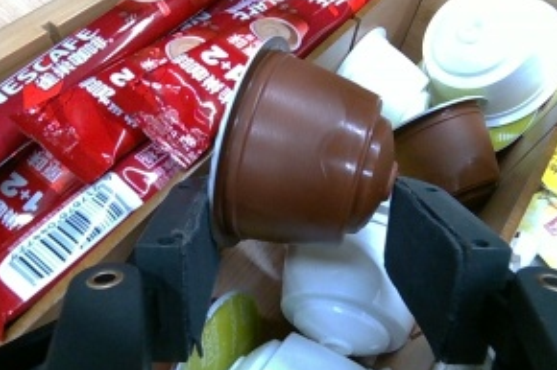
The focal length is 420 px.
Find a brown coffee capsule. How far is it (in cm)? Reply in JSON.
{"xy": [304, 161], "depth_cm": 8.4}
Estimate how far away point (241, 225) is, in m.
0.09
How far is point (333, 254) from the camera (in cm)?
11.9
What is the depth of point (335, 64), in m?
0.15
